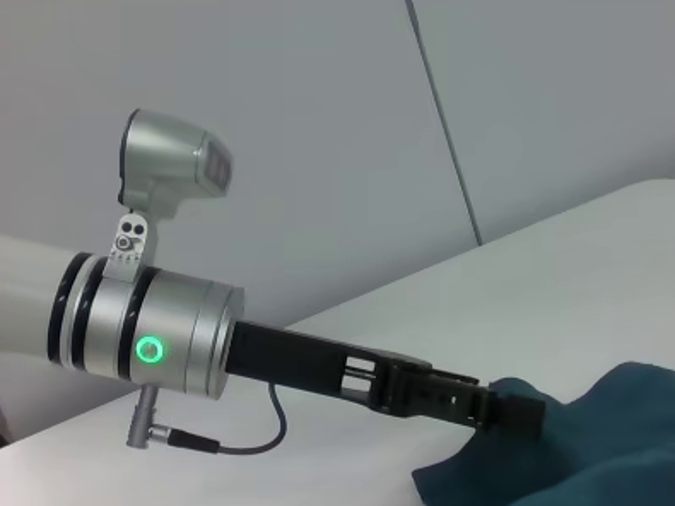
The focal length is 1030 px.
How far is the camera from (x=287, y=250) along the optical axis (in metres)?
0.802

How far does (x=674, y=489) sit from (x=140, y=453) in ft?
1.177

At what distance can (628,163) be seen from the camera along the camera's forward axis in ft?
2.777

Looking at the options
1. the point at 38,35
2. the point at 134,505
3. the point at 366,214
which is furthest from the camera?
the point at 366,214

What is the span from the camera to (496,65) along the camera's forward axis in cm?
79.4

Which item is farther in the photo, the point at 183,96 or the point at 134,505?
the point at 183,96

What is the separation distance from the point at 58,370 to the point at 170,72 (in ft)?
0.790

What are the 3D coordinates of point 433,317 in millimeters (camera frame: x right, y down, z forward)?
(67, 45, 728)

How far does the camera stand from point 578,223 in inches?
31.21

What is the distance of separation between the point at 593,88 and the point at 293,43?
247 millimetres

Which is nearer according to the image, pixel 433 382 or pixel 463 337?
pixel 433 382

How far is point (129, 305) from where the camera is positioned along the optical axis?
1.458 ft

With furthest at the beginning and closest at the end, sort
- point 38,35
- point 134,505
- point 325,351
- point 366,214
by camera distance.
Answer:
point 366,214 → point 38,35 → point 134,505 → point 325,351

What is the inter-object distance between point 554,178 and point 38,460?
1.461 ft

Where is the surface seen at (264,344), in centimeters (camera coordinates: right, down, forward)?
(-3.2, 4.0, 45.8)

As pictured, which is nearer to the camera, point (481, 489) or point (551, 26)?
point (481, 489)

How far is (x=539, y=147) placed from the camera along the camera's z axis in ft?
2.704

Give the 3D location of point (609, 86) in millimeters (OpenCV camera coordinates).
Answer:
(217, -133, 821)

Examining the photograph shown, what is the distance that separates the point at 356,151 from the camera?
31.08 inches

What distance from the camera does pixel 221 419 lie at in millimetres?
691

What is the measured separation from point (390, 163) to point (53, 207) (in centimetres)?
25.3

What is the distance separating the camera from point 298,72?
0.759 m

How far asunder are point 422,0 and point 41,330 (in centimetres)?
43.2
